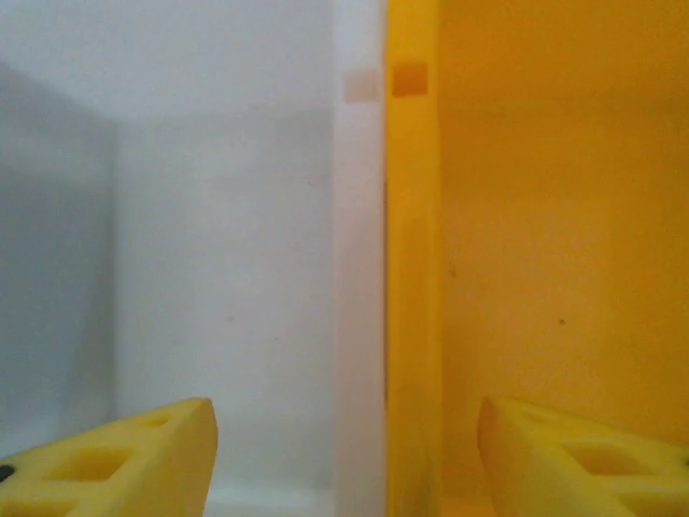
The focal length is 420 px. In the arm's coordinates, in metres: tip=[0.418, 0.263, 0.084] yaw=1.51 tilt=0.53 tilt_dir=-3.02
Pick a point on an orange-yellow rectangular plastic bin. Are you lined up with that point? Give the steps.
Orange-yellow rectangular plastic bin: at (539, 112)
Where the gripper would land: (346, 419)
Offset right in the picture ≈ 0.063 m
Offset up in the picture ≈ 0.088 m
Picture right, in the arm's axes = (cos(yaw), sin(yaw)) = (cos(1.51), sin(1.51)) = (0.061, 0.998)
Picture up, in the arm's axes = (-sin(yaw), cos(yaw)) = (-0.998, 0.061)
Move = offset right · picture right + offset up · picture up = 0.063 · (0.061, 0.998) + 0.088 · (-0.998, 0.061) = (-0.084, 0.068) m
Goal = tip + move = (0.418, 0.263) + (-0.084, 0.068) = (0.334, 0.331) m
Distance to move = √((-0.084)² + 0.068²) = 0.108 m
Lined up (within 0.02 m)? 0.108 ≥ 0.02, so no
